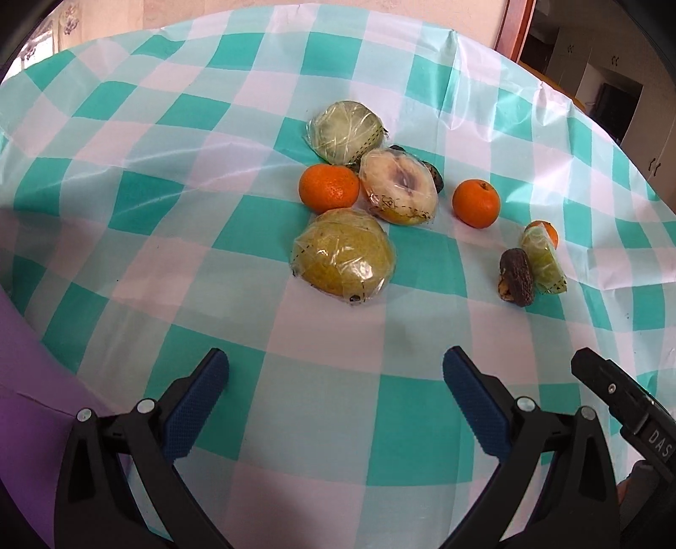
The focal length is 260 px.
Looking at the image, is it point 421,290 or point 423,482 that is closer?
point 423,482

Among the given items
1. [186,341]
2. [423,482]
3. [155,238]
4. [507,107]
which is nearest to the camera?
[423,482]

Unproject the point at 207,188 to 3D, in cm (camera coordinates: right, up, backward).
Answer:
(-10.6, 7.3, -18.5)

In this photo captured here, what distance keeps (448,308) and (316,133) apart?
0.178 m

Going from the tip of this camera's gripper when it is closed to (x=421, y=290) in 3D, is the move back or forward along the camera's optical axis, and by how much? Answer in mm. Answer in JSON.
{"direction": "forward", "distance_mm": 24}

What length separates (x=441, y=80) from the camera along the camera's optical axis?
0.664 ft

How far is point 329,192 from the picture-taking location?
0.159 metres

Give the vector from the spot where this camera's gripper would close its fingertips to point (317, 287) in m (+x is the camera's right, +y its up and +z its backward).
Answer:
(-0.011, 0.029, -0.014)

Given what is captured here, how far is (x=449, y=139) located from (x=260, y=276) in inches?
9.39

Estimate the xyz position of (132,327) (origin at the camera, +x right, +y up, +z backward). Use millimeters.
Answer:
(-117, -29, -113)

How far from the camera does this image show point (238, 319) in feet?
0.420

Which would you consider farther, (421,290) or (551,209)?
(551,209)

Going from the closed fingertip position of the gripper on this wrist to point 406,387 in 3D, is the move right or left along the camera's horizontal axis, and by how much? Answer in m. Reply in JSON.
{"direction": "right", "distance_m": 0.035}

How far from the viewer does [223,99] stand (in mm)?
195

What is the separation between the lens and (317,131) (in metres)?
0.203

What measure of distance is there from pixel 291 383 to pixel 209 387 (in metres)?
0.039

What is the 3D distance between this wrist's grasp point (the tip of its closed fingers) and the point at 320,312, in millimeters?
20

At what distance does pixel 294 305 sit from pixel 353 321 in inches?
1.29

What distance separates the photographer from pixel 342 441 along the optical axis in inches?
3.92

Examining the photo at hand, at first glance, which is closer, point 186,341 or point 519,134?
point 186,341

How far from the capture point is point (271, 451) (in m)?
0.093

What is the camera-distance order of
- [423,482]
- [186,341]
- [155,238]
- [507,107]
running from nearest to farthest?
[423,482] < [186,341] < [155,238] < [507,107]

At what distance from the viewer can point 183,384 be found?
2.97 inches

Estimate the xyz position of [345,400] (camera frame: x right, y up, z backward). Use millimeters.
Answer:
(4, -57, -111)

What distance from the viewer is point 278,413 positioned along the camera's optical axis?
10.4cm

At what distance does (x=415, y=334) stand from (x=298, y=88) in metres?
0.252

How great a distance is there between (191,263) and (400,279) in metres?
0.131
